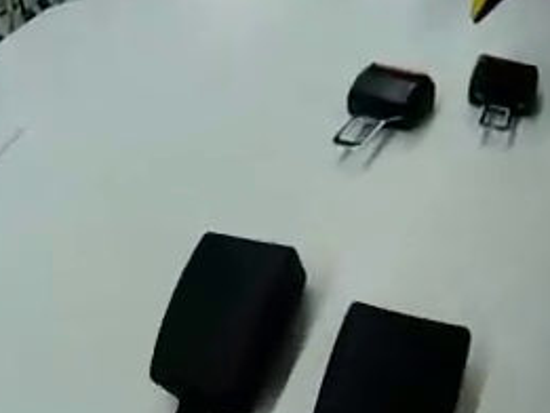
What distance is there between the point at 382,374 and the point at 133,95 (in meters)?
0.35

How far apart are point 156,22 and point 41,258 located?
38.5cm

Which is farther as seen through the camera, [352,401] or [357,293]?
[357,293]

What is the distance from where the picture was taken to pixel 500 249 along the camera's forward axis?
8.13 inches

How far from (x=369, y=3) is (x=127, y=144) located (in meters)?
0.31

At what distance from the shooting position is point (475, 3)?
0.838 feet

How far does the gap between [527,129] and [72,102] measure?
421mm

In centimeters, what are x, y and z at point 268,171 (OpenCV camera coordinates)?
(-0.4, -2.2, 27.9)

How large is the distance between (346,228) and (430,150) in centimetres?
8.3

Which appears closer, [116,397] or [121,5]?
[116,397]

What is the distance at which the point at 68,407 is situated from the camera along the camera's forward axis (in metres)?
0.19

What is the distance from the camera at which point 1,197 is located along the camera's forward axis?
1.113 ft

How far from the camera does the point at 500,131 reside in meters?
0.27

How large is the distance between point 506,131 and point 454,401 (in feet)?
0.67

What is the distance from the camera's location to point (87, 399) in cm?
19.5

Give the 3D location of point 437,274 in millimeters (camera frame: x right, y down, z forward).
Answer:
(78, 33, 204)

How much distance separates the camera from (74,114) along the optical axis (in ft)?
1.33

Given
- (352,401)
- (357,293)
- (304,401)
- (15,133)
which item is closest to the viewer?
(352,401)

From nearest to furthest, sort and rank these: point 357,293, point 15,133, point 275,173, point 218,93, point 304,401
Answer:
point 304,401
point 357,293
point 275,173
point 218,93
point 15,133

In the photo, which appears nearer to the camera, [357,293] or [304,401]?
[304,401]

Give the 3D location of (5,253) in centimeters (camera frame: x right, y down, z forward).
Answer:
(-20.1, 2.6, 28.5)

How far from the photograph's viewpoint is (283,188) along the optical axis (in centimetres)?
26.6

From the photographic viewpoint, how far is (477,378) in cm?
16.3
